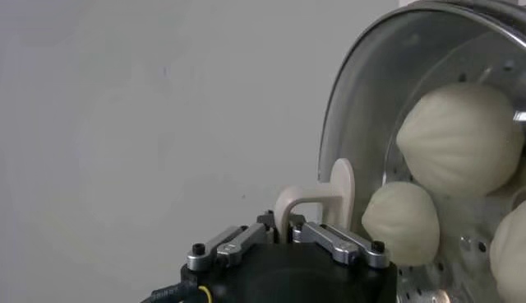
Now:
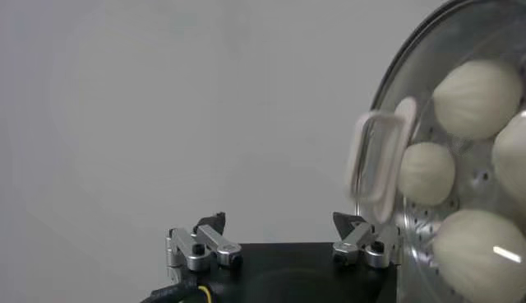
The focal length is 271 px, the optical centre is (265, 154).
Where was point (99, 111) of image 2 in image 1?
[32, 161]
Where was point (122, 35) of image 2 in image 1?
[39, 69]
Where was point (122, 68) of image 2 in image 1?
[47, 108]
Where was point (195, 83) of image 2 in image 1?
[136, 113]
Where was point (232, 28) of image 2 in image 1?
[167, 41]
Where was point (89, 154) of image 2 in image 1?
[32, 211]
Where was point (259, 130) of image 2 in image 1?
[220, 156]
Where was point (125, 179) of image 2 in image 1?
[78, 232]
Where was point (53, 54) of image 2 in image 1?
out of view
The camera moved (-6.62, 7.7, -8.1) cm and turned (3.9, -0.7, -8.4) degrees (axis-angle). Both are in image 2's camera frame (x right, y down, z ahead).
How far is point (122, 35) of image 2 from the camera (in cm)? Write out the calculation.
Same point in image 1: (39, 69)
Lens distortion: small
Corrected for the turn = (39, 69) rotated by (-3.9, 0.7, 8.4) degrees = (62, 59)
Parallax in x = 62 − 122 = -60 px
Pixels from centre = 62 − 265 = -203 px
Depth = (focal length × move right − pixels from centre × move ahead) / parallax = (271 × (-6.62) − (-203) × (-8.1)) / (-60) = (-1794.02 − 1644.3) / (-60) = -3438.32 / (-60) = 57.3 cm
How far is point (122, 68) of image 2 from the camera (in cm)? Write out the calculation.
Same point in image 1: (47, 108)
Lens distortion: small
Corrected for the turn = (47, 108) rotated by (-3.9, 0.7, 8.4) degrees = (63, 97)
Parallax in x = 63 − 122 = -59 px
Pixels from centre = 63 − 265 = -202 px
Depth = (focal length × move right − pixels from centre × move ahead) / parallax = (271 × (-6.62) − (-202) × (-8.1)) / (-59) = (-1794.02 − 1636.2) / (-59) = -3430.22 / (-59) = 58.1 cm
